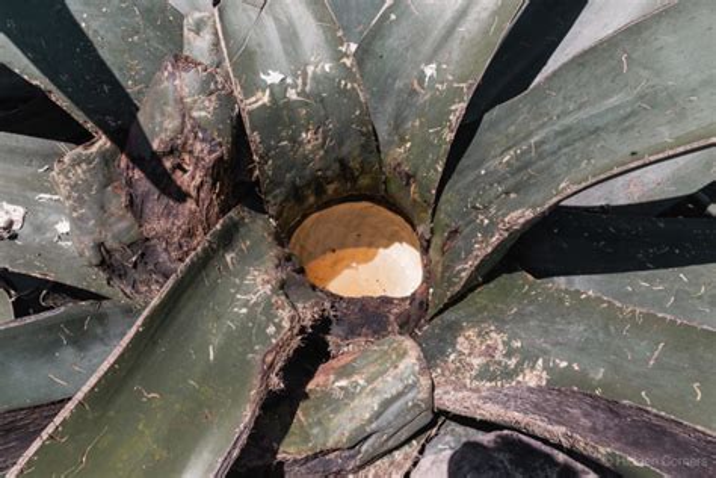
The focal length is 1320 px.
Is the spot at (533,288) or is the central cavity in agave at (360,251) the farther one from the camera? central cavity in agave at (360,251)
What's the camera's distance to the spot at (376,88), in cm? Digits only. 231.2
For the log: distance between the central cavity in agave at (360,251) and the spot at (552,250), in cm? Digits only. 42.2
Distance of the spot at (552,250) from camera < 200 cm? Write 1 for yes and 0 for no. 0
